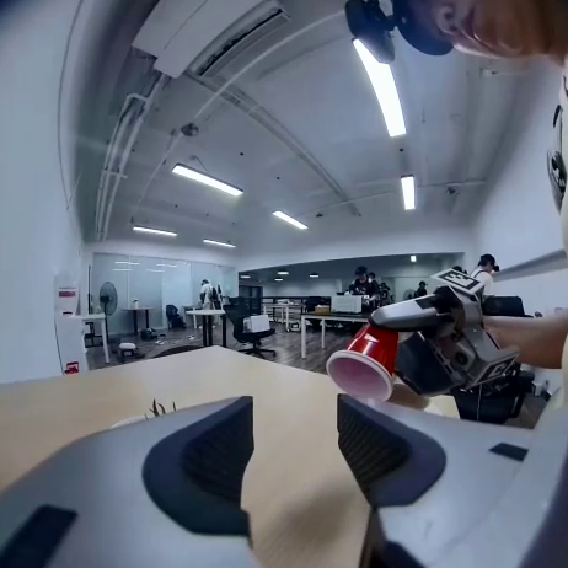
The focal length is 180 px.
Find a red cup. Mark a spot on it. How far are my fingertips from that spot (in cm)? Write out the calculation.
Where the fingertips would meet: pixel (305, 392), depth ~ 11.0 cm
Red cup: pixel (360, 369), depth ~ 17.0 cm
Forward = object depth - fingertip depth = 17.0 - 11.0 = 6.0 cm
Right of the fingertips ~ 5.8 cm
Down from the fingertips ~ 0.7 cm
Distance = sqrt(forward**2 + right**2 + down**2) = sqrt(6.0**2 + 5.8**2 + 0.7**2) = 8.4 cm
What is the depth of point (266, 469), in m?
0.225
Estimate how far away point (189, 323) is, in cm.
533.8
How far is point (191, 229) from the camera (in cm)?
532.6
